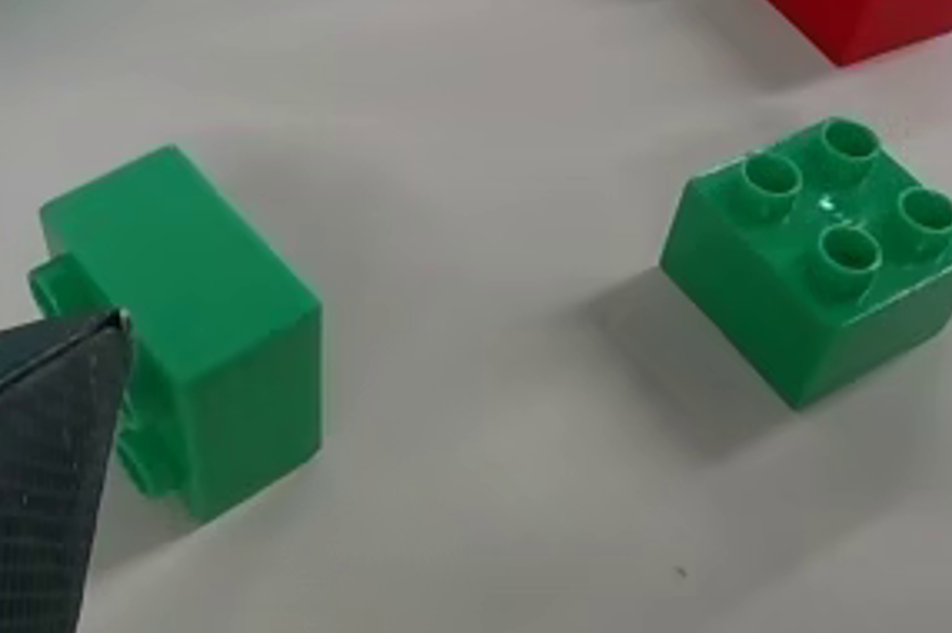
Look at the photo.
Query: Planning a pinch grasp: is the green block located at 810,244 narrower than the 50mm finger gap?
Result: Yep
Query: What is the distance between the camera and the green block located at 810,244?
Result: 7.1in
